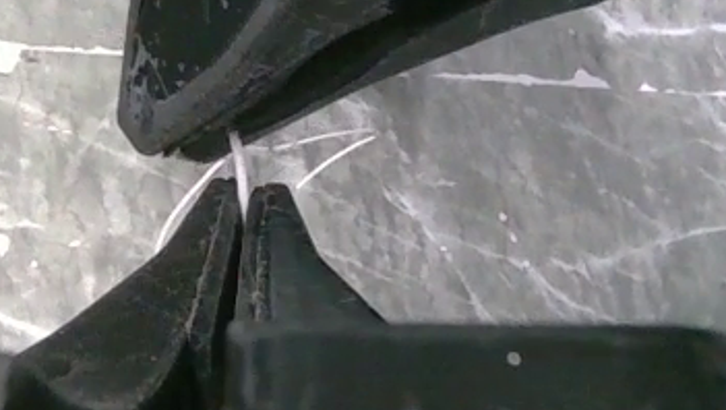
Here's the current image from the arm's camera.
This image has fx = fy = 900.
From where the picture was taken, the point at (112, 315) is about 9.0 cm away.
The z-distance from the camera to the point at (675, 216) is 47.6 cm.
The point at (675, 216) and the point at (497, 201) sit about 10.1 cm from each other.
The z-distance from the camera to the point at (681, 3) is 50.7 cm.
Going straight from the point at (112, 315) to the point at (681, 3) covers 47.9 cm.
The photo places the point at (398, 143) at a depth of 42.7 cm.
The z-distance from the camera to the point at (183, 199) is 38.4 cm.
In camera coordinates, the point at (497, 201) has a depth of 44.0 cm.
